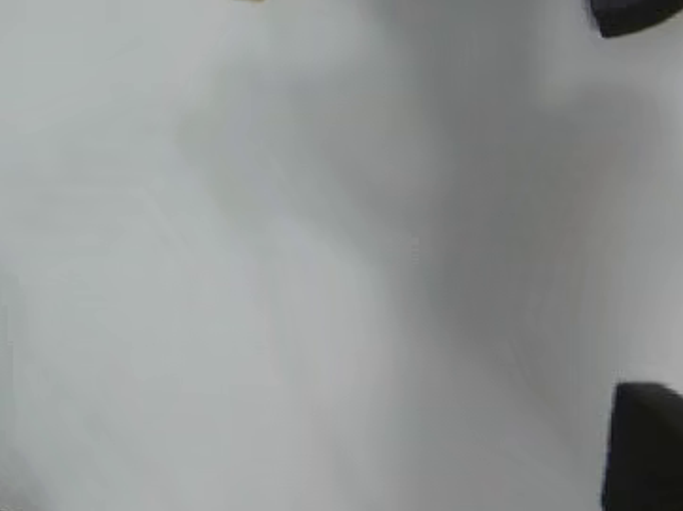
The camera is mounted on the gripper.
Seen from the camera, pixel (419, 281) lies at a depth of 0.336m.
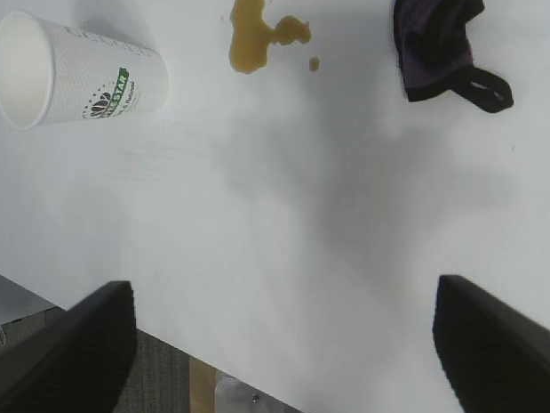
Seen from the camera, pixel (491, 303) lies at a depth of 0.102m.
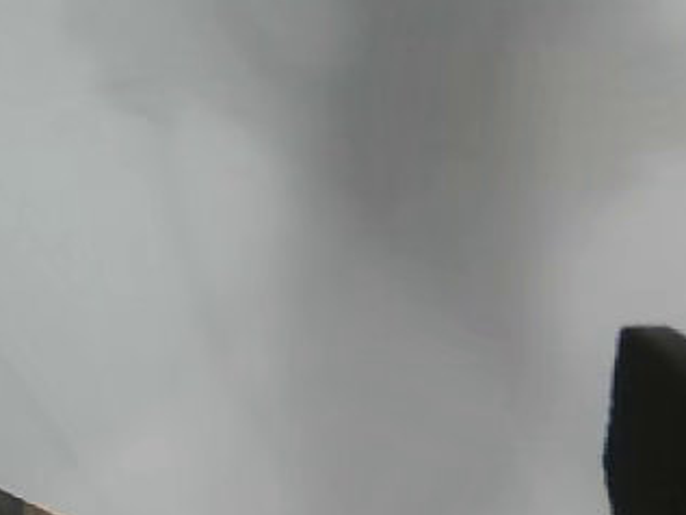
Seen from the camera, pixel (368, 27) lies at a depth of 0.313m.
